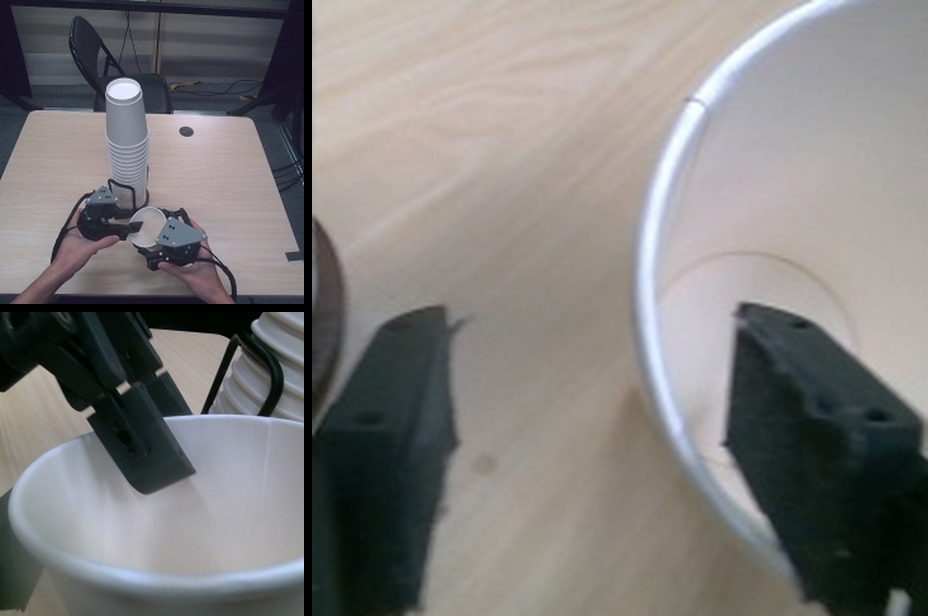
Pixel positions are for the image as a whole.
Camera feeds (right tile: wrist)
Which would the camera see as farther away: the surface at (457,582) or the surface at (399,272)? Answer in a sentence.
Comparing how far the surface at (457,582) and the surface at (399,272) are from the camera, the farther is the surface at (399,272).
Which would the camera see as farther away: the surface at (853,378) or the surface at (597,531)? Answer in a sentence.
Comparing how far the surface at (853,378) and the surface at (597,531) are from the camera, the farther is the surface at (597,531).
Which would the camera see as farther away: the surface at (399,304) or the surface at (377,49)? Answer in a sentence.
Comparing how far the surface at (399,304) and the surface at (377,49) are from the camera, the farther is the surface at (377,49).
If I'm looking through this camera, how far away is the surface at (757,461)? Answer in a sentence.
The camera sees the surface at (757,461) at a depth of 9.7 centimetres.
